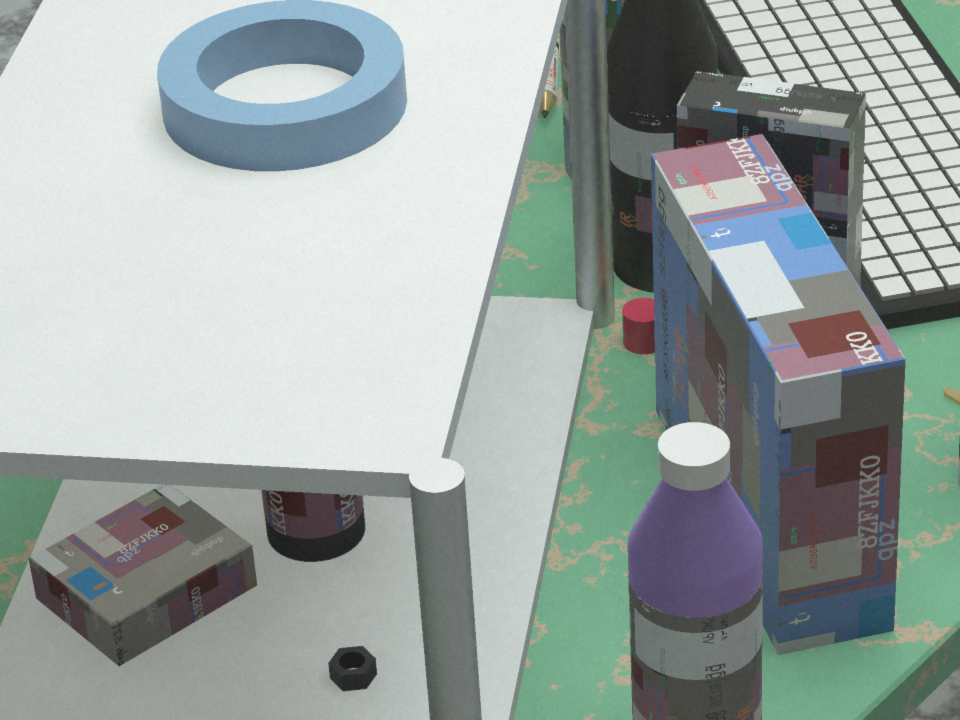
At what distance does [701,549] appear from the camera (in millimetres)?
1209

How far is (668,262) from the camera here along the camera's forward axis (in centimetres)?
142.4

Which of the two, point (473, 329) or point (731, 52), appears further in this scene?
point (731, 52)

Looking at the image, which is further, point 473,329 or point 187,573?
point 187,573

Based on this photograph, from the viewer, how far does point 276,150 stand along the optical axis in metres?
1.259

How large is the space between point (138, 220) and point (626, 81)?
0.378 meters

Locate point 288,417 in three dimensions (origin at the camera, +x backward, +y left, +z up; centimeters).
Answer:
(-111.9, 7.5, -2.2)

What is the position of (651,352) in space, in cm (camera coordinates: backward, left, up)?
(-155.5, -9.3, 0.4)

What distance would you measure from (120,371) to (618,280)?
517 mm

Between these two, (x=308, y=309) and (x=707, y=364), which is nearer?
(x=308, y=309)

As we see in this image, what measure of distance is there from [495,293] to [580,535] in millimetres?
219

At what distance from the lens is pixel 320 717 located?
4.331ft

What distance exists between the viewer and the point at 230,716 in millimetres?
1324

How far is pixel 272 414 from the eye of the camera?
44.14 inches

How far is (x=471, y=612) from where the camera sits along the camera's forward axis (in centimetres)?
112.0

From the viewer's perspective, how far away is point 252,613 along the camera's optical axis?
138.2 cm

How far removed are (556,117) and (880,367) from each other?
0.530 metres
